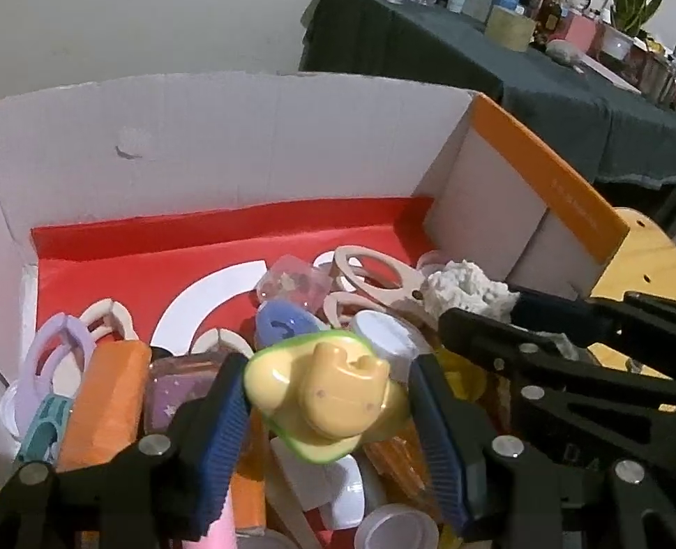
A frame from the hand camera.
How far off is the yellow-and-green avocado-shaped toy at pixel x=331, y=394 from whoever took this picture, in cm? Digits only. 9.8
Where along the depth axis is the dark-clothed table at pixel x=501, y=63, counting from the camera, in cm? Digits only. 57.8
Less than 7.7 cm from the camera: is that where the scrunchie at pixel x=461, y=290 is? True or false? False.
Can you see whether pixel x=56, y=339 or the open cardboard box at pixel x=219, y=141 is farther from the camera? open cardboard box at pixel x=219, y=141
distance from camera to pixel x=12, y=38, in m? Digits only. 0.669
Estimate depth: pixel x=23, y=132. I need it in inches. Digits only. 5.9
